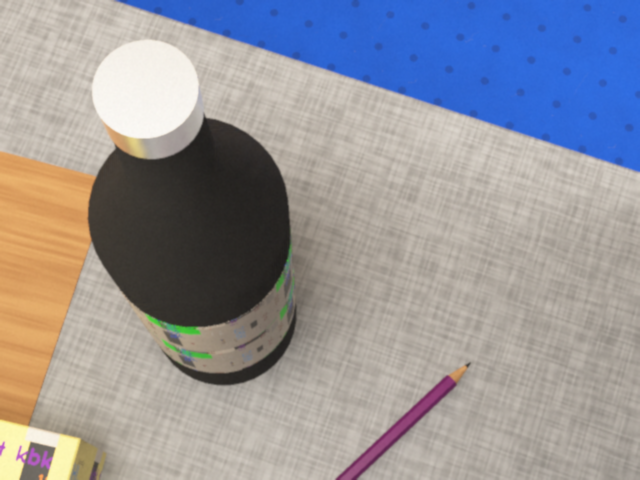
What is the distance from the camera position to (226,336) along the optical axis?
0.489 meters

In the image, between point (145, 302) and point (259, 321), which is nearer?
point (145, 302)

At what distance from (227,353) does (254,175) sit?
0.433 ft

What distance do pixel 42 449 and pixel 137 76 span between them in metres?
0.255

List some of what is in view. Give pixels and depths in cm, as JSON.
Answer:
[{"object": "bottle", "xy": [191, 220], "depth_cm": 39.2}]

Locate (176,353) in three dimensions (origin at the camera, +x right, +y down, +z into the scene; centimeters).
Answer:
(-6.6, 5.3, 53.8)

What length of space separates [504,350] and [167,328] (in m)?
0.212

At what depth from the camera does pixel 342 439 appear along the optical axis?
601 mm

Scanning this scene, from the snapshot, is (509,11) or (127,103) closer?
(127,103)

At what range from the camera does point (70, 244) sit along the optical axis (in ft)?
2.058

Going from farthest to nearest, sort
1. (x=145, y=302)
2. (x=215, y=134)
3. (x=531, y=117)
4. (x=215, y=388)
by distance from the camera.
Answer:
(x=531, y=117) → (x=215, y=388) → (x=145, y=302) → (x=215, y=134)

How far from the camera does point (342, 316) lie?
0.619 metres

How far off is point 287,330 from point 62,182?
15.8cm

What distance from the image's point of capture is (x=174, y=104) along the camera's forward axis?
32.8 centimetres

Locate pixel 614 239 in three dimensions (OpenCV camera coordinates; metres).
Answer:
(0.160, 0.000, 0.631)

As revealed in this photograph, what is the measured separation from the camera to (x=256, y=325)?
497 mm

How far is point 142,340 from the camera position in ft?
2.017

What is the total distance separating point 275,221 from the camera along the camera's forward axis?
1.409 feet
